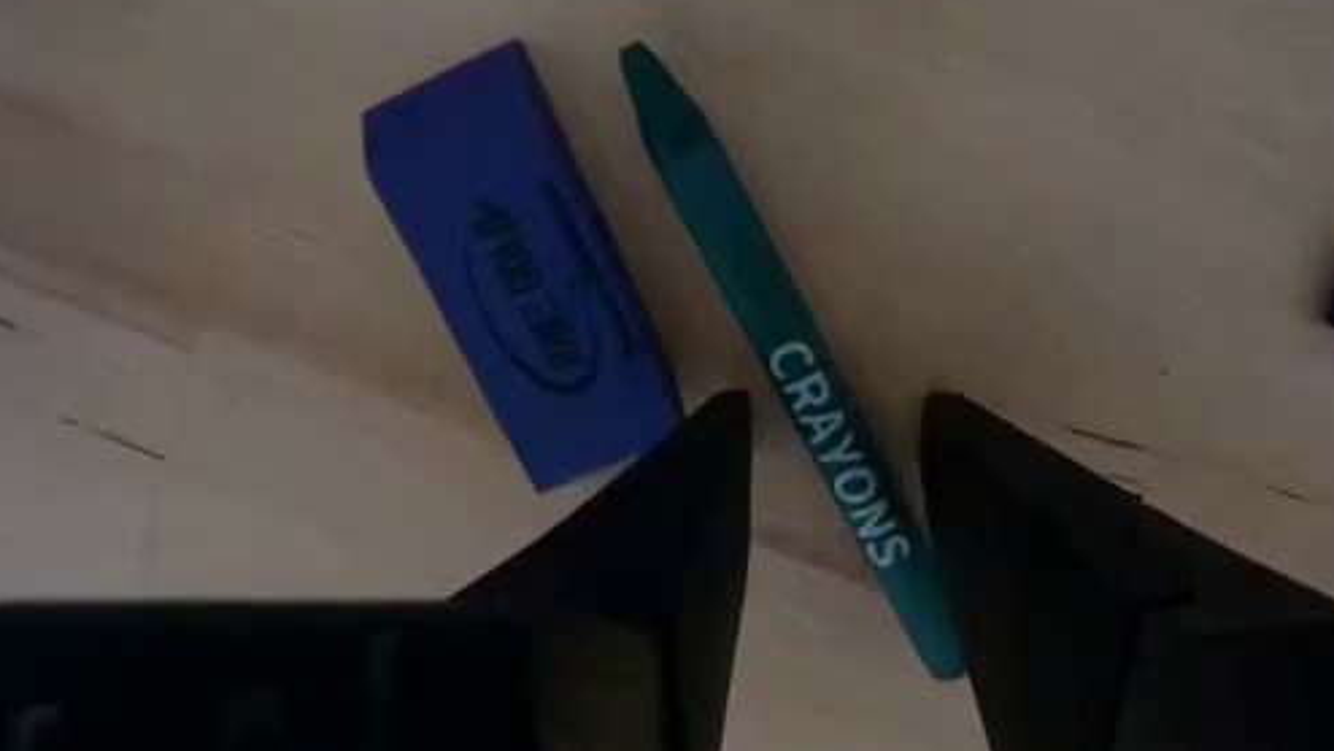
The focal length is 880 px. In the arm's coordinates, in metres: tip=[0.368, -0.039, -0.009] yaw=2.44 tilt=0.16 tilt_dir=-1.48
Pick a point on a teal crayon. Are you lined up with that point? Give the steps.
Teal crayon: at (800, 368)
Going straight down, the gripper lands at: (855, 438)
Error right in the image ≈ -0.006 m
Error up in the image ≈ 0.010 m
Image right, in the arm's axes = (cos(yaw), sin(yaw)) = (cos(2.44), sin(2.44)) = (-0.764, 0.645)
Image up, in the arm's axes = (-sin(yaw), cos(yaw)) = (-0.645, -0.764)
Move = error right * image right + error up * image up = -0.006 * (-0.764, 0.645) + 0.010 * (-0.645, -0.764) = (-0.002, -0.012) m
Target = tip + move = (0.368, -0.039) + (-0.002, -0.012) = (0.366, -0.051) m
Distance to move = sqrt((-0.002)^2 + (-0.012)^2) = 0.012 m
Lined up (within 0.02 m)? 0.012 < 0.02, so yes
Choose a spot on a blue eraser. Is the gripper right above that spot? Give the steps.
Blue eraser: at (514, 306)
Going straight down, the gripper lands at: (855, 438)
Error right in the image ≈ -0.040 m
Error up in the image ≈ 0.018 m
Image right, in the arm's axes = (cos(yaw), sin(yaw)) = (cos(2.44), sin(2.44)) = (-0.764, 0.645)
Image up, in the arm's axes = (-sin(yaw), cos(yaw)) = (-0.645, -0.764)
Move = error right * image right + error up * image up = -0.040 * (-0.764, 0.645) + 0.018 * (-0.645, -0.764) = (0.019, -0.040) m
Target = tip + move = (0.368, -0.039) + (0.019, -0.040) = (0.387, -0.079) m
Distance to move = sqrt(0.019^2 + (-0.040)^2) = 0.044 m
Lined up (within 0.02 m)? 0.044 >= 0.02, so no
